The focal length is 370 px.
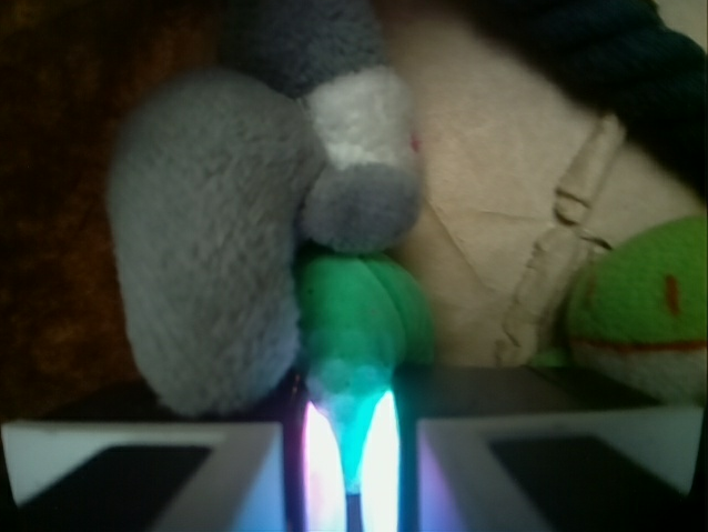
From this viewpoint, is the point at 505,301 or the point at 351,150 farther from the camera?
the point at 505,301

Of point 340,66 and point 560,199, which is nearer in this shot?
point 340,66

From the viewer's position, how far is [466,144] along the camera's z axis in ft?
0.32

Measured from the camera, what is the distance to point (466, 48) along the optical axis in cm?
9.5

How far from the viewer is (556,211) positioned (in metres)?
0.09

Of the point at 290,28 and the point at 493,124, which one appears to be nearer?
the point at 290,28

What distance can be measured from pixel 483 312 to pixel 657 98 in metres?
0.07

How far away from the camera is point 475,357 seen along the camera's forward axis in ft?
0.33

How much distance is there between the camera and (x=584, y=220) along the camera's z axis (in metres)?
0.09

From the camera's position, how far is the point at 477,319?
9.9 cm

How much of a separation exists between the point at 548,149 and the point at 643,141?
0.02 metres

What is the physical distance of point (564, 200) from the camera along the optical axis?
91 millimetres

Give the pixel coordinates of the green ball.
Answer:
(356, 317)

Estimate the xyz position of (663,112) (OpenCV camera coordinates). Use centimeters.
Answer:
(7.2, -3.6, 8.1)

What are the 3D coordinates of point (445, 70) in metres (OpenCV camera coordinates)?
(0.024, -0.052, 0.097)

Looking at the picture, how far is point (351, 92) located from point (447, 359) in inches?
2.82

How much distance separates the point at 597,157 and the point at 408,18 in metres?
0.06

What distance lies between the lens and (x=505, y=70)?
0.09 metres
